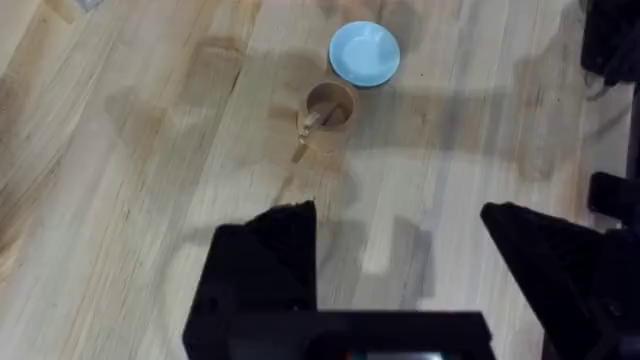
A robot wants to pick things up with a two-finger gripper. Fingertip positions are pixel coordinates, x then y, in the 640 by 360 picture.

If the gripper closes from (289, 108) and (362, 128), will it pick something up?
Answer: Yes

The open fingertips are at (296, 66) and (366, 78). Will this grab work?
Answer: No

